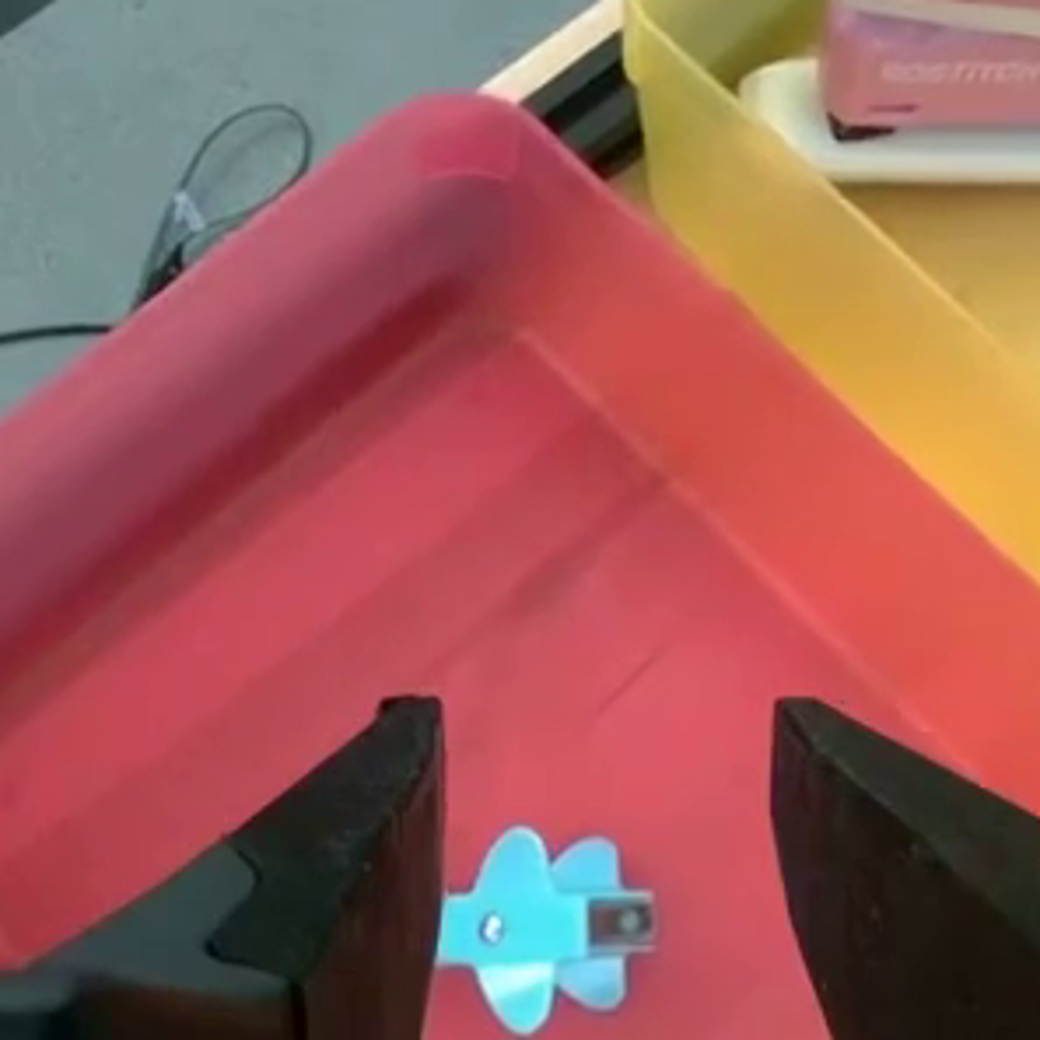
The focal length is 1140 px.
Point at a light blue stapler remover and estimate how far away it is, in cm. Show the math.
Location: (541, 936)
Endpoints: (485, 863), (621, 999)
Size in pixels = sqrt((621 - 485)**2 + (999 - 863)**2) = 192 px
Physical size ~ 3.7 cm
Distance from the camera = focal length * physical size / size in pixels = 1140 * 3.7 / 192 = 22.0 cm
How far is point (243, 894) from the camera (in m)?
0.067
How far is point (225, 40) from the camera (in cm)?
129.6
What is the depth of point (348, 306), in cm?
22.6
